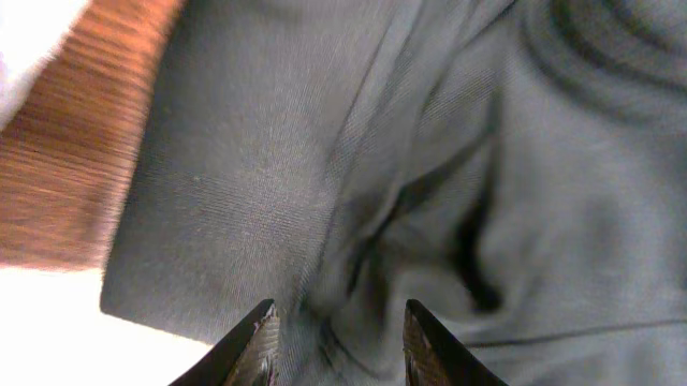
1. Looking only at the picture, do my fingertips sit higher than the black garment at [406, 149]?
No.
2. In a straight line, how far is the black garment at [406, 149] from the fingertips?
The fingertips are 70 millimetres from the black garment.
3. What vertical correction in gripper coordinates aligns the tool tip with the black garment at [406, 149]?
Move the gripper 28 millimetres up.
